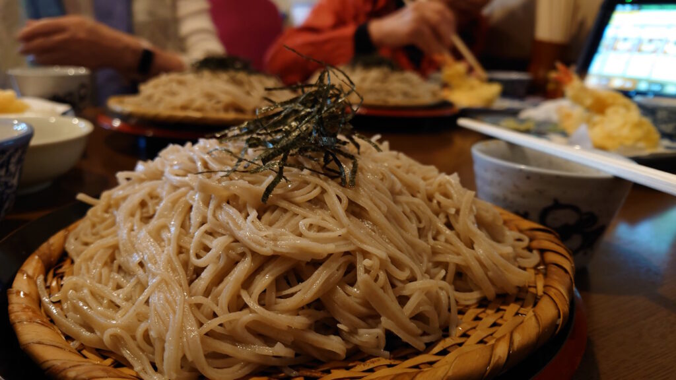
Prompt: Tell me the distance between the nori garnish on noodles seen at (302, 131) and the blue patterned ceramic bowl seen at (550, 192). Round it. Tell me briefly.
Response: Straight line: 15 cm.

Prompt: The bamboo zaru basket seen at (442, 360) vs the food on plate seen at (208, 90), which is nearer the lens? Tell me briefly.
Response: The bamboo zaru basket is closer.

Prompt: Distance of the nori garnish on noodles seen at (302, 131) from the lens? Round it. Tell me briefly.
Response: 25 cm or so.

